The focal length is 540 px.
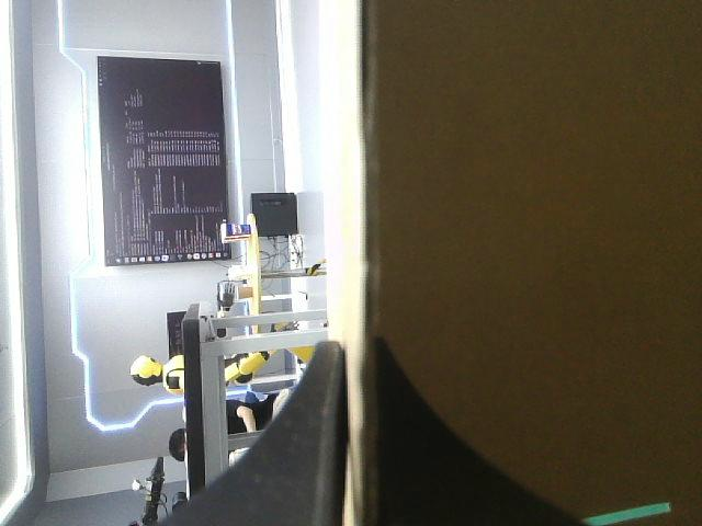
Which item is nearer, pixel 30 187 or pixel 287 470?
pixel 287 470

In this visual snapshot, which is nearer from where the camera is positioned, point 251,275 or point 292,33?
point 251,275

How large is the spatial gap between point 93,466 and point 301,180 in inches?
129.42

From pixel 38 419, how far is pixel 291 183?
3133 mm

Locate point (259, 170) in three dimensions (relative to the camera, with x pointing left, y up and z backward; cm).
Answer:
(90.8, 68.6, -565.5)

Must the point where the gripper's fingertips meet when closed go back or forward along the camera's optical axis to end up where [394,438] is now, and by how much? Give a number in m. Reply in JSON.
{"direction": "back", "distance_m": 0.042}

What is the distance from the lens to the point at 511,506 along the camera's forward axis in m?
0.060

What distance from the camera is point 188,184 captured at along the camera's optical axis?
17.861ft

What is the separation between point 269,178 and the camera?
5.671 m

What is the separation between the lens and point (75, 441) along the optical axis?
16.180 ft

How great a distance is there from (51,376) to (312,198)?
2.891 meters

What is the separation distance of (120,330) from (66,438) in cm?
103.4

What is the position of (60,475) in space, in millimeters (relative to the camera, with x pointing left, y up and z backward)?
(2538, -2132, -4874)

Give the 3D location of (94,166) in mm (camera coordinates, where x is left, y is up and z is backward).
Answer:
(2408, 672, -5235)

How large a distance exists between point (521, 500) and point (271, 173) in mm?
5718

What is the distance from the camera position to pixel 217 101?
5.607 m

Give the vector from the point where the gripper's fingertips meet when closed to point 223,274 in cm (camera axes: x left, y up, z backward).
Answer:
(122.6, -35.2, -526.9)

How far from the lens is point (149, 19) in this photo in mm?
5576

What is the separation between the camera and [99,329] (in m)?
5.095

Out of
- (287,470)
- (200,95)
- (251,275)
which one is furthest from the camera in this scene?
(200,95)

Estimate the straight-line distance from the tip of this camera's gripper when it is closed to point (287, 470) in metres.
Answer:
0.051

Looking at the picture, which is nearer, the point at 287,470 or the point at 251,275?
the point at 287,470

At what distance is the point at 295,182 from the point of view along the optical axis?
563.0cm

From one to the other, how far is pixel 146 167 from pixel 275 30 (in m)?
1.998

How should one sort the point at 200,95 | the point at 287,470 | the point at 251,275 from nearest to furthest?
the point at 287,470, the point at 251,275, the point at 200,95

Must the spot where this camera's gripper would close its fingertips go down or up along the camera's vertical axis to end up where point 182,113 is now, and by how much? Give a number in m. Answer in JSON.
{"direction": "up", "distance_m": 1.276}

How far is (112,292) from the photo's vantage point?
5.157m
